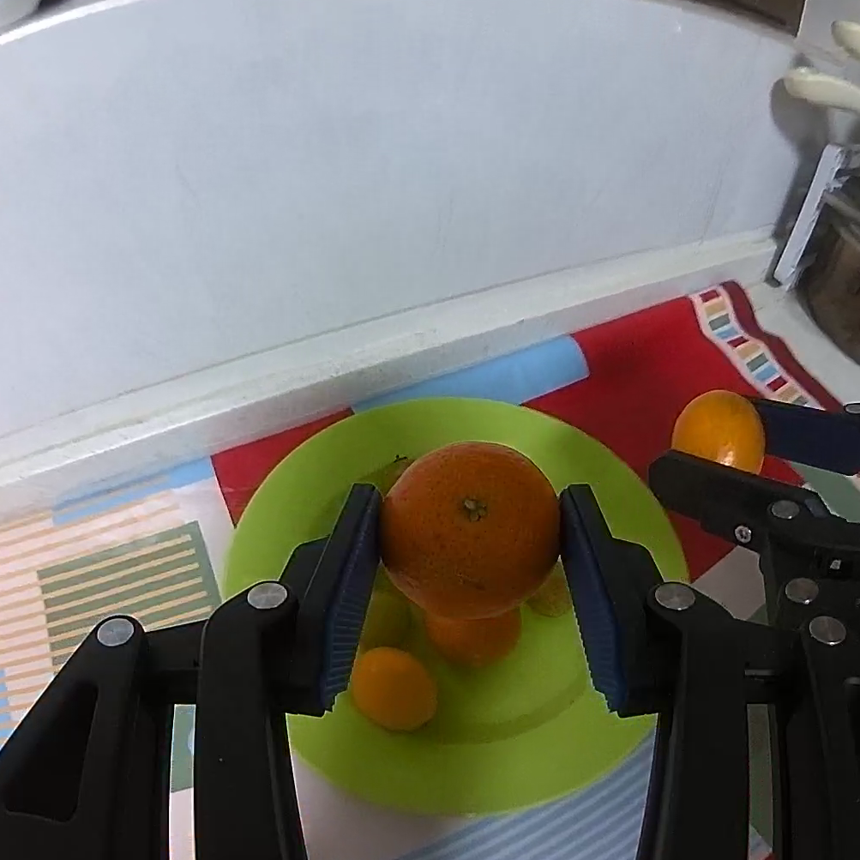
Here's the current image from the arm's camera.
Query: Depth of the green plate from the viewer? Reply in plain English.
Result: The green plate sits about 0.179 m away.
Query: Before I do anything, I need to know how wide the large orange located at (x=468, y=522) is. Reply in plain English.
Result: That'd be about 0.036 m.
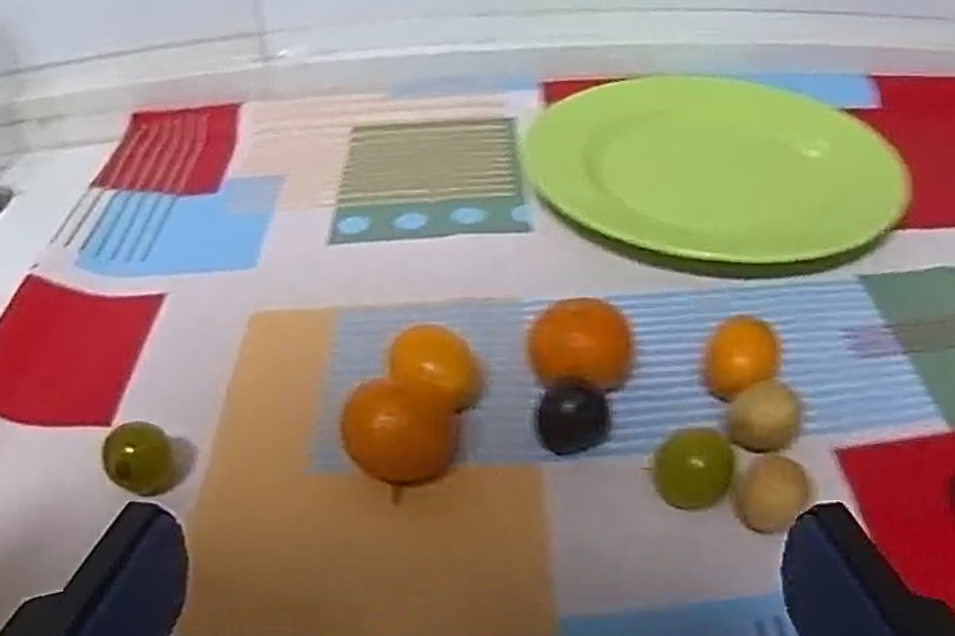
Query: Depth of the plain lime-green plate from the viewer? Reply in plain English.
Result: The plain lime-green plate sits about 0.457 m away.
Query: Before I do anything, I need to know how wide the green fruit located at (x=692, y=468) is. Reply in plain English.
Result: That'd be about 0.028 m.
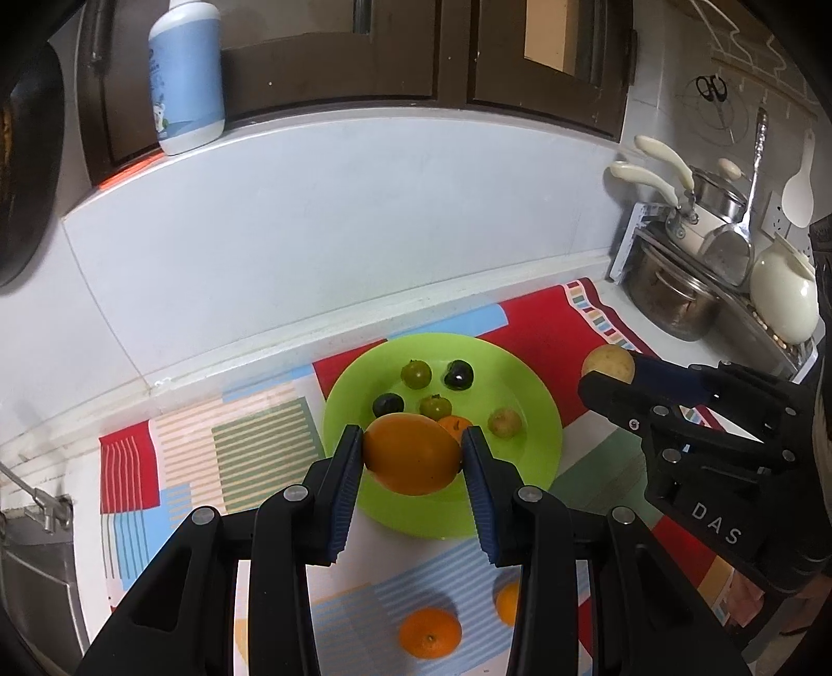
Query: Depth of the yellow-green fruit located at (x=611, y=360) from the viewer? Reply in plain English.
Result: The yellow-green fruit located at (x=611, y=360) sits about 0.130 m away.
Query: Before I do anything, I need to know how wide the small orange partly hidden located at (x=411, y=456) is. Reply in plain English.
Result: That'd be about 0.033 m.
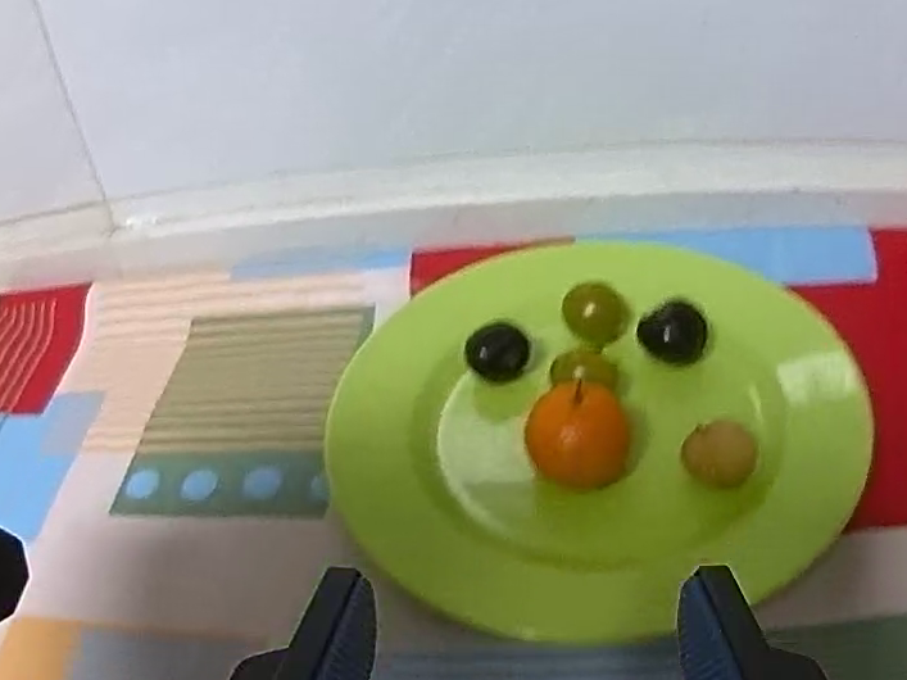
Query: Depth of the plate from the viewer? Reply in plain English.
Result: The plate sits about 0.299 m away.
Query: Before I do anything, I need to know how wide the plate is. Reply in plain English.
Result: That'd be about 0.212 m.
